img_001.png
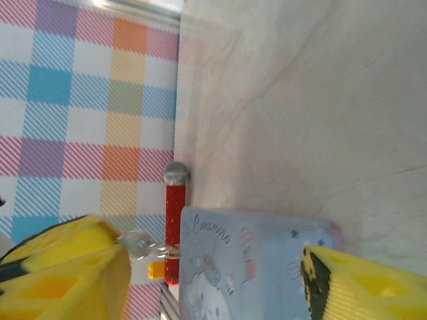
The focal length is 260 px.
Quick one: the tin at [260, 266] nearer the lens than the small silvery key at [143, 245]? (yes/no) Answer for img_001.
no
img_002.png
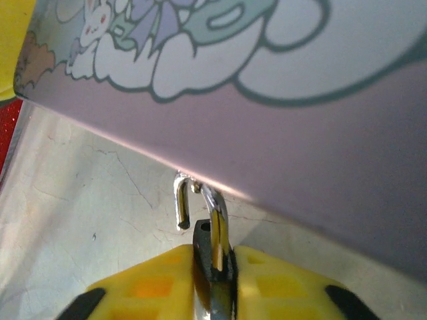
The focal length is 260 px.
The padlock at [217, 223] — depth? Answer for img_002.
I'd estimate 76 mm.
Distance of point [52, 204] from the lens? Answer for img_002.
About 233 mm from the camera.
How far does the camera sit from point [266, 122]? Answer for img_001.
That's 301 mm.
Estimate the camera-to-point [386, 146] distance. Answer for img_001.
173 mm from the camera.
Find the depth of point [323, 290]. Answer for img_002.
That's 62 mm.
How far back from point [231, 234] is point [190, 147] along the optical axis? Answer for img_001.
It's 331 mm deeper.
